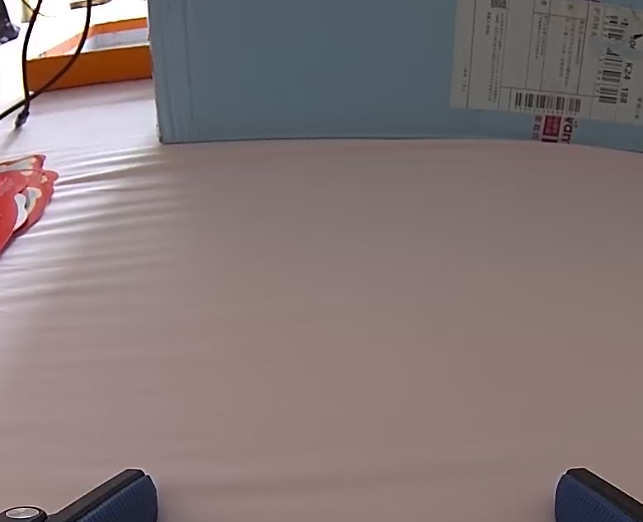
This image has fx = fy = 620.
Q: Calculate the distance from the point at (25, 295) to the point at (582, 226). Answer in centimetres.
A: 25.0 centimeters
Q: So how far away from us is the point at (274, 415) in this picture in centimetres?
A: 17.6 centimeters
Q: How much depth separates the point at (143, 421) from the point at (582, 226) in centimetres?
A: 9.6 centimeters
Q: Estimate the distance from the camera to the point at (536, 275). Answer in centimetres.
A: 23.7 centimeters
Q: For the point at (112, 505) and the point at (25, 295), whose distance to the camera is larger?
A: the point at (25, 295)
Q: Report the depth value at the point at (187, 227). Answer in centimetres.
A: 27.9 centimeters
